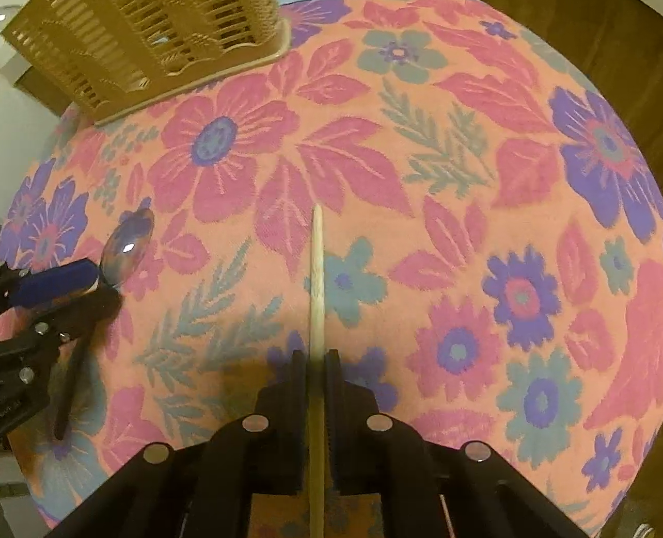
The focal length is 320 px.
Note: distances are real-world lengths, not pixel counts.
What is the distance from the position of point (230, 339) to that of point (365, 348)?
6.0 cm

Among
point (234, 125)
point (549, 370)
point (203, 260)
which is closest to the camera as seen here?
point (549, 370)

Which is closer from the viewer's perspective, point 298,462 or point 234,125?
point 298,462

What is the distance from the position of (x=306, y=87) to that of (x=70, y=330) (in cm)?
18.9

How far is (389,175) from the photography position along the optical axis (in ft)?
0.484

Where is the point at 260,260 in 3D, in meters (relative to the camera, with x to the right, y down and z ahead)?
(-0.033, -0.004, 0.144)

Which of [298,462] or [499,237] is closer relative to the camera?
[298,462]

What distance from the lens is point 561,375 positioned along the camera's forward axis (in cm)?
10.9

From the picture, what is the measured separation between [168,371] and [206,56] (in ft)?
0.666

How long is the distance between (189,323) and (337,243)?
0.080m

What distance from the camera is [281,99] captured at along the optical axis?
0.568ft

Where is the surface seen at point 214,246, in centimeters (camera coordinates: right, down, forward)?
(-5.8, -1.2, 15.0)

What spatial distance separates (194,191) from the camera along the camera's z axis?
162mm

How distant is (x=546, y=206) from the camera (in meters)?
0.132

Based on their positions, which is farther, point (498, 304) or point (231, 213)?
point (231, 213)

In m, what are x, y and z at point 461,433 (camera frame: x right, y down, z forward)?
(0.055, 0.067, 0.111)

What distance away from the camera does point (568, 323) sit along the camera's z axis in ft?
0.378

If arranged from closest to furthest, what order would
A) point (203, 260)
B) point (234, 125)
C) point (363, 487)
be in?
point (363, 487), point (203, 260), point (234, 125)

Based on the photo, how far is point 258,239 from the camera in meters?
0.148

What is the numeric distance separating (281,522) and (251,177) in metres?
0.172

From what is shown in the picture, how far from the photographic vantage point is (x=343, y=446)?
6.8 cm

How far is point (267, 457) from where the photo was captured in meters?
0.065

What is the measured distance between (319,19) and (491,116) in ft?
0.520
